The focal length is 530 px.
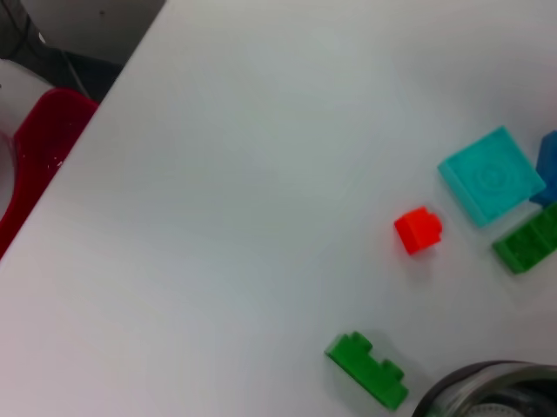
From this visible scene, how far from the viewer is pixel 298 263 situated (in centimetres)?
21.7

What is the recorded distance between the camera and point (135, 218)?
216 millimetres

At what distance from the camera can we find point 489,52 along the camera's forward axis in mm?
248

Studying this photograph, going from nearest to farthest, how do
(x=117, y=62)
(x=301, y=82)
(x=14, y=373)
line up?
(x=14, y=373) < (x=301, y=82) < (x=117, y=62)

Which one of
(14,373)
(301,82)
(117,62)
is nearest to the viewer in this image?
(14,373)

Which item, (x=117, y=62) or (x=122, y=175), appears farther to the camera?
(x=117, y=62)

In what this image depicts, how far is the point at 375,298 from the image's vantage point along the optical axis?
21.6 cm

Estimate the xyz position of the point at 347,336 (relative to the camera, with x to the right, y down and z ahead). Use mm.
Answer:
(24, 48, 203)

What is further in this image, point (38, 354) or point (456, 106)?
point (456, 106)

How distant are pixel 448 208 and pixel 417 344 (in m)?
0.060

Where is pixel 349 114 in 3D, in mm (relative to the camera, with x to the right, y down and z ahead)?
(29, -44, 235)

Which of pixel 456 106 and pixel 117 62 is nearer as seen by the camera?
pixel 456 106

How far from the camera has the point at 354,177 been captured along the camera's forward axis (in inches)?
8.97

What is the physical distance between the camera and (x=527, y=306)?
22.0cm

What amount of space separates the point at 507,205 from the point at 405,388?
0.086 m

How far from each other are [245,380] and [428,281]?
85 mm

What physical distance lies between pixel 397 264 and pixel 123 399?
0.120 m

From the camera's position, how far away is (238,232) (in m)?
0.218

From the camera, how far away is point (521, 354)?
21.5 cm

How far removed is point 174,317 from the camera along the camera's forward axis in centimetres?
20.8

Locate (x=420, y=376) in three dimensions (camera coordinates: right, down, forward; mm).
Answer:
(54, 65, 210)

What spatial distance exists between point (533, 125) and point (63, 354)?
22.1 centimetres

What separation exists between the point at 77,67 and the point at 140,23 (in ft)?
0.750
